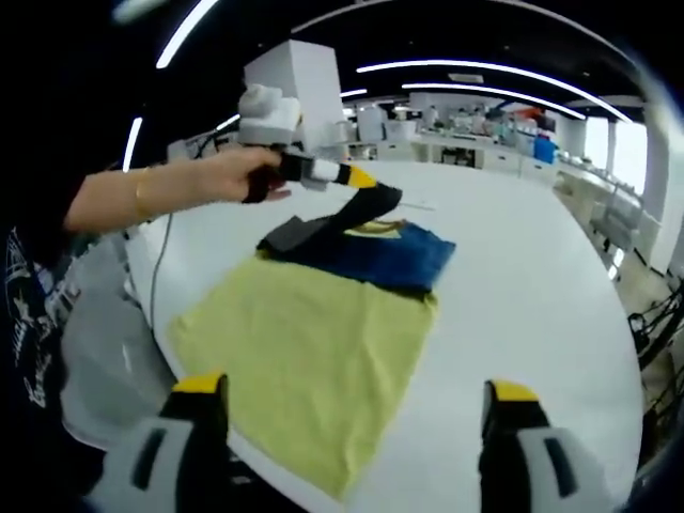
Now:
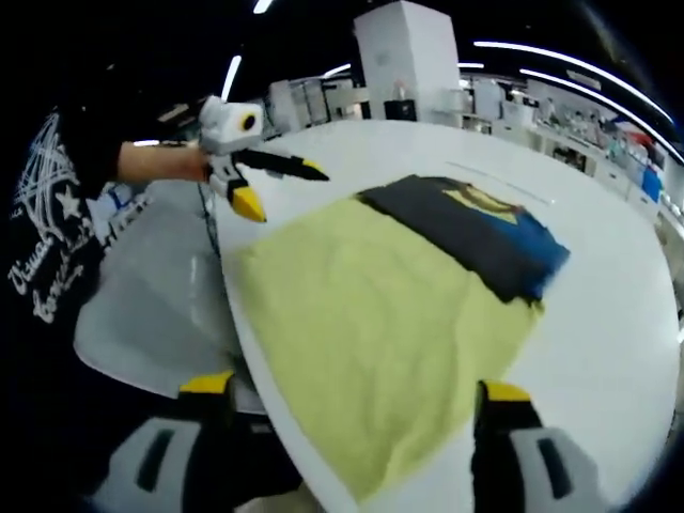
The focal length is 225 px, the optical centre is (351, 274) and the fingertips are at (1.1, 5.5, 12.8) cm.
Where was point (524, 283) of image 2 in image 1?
[414, 285]
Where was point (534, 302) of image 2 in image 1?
[427, 298]
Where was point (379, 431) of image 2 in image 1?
[330, 440]
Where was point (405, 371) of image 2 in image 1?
[332, 386]
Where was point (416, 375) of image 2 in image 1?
[343, 386]
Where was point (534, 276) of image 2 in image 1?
[423, 275]
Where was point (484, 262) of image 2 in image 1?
[375, 278]
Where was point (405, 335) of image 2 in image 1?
[324, 356]
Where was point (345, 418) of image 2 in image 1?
[299, 436]
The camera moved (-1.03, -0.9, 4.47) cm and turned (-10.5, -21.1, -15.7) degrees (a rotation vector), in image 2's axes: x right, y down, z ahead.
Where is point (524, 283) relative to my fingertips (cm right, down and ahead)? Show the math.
In image 1: (414, 285)
Lens distortion: too large to triangulate
Depth ≈ 19.7 cm
Right of the camera ≈ 19.2 cm
Down from the camera ≈ 1.1 cm
From the fingertips = (right, down, depth) - fingertips = (19.2, 1.1, 19.7) - (1.1, 5.5, 12.8) = (18.1, -4.4, 6.9) cm
Is that point where the fingertips would close? no
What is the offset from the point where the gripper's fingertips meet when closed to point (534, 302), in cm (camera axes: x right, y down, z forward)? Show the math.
In image 1: (427, 298)
Lens distortion: too large to triangulate
Depth ≈ 18.0 cm
Right of the camera ≈ 19.5 cm
Down from the camera ≈ 3.1 cm
From the fingertips = (right, down, depth) - fingertips = (19.5, 3.1, 18.0) - (1.1, 5.5, 12.8) = (18.4, -2.4, 5.2) cm
Is that point where the fingertips would close? no
